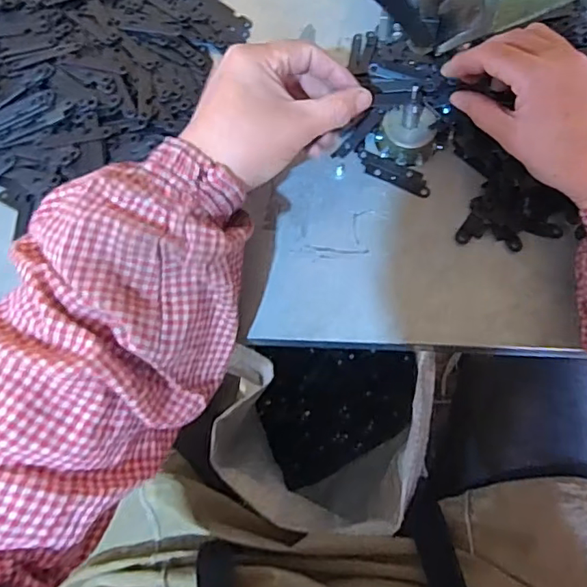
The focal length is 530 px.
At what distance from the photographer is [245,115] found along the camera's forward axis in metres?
0.289

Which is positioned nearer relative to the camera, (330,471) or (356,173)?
(356,173)

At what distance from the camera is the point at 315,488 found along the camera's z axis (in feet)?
2.371

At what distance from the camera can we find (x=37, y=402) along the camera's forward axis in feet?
0.948

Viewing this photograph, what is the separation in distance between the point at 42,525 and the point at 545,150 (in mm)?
312

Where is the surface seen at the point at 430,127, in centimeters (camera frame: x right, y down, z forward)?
(9.9, -12.0, 35.2)

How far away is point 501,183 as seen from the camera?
0.344 meters

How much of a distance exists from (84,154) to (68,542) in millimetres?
225

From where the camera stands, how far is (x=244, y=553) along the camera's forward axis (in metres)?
0.497

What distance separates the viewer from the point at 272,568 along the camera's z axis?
477 mm

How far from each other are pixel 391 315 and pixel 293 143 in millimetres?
127

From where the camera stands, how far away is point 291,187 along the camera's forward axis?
1.229 ft

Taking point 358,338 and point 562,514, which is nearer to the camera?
point 358,338

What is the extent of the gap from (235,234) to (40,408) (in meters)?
0.117

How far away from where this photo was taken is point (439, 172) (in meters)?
0.364

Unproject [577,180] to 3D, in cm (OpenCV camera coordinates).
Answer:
(16.4, -6.4, 27.4)

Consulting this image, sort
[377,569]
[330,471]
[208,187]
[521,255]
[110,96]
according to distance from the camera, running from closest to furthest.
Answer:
[208,187], [521,255], [110,96], [377,569], [330,471]

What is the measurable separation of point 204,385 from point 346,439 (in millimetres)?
466

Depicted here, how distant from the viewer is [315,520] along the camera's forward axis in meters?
0.549

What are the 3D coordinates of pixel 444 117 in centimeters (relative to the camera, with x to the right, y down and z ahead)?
(11.1, -13.0, 35.8)

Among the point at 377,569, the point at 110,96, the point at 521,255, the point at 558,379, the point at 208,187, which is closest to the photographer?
the point at 208,187

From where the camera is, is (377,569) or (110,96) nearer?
(110,96)

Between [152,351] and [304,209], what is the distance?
139 mm
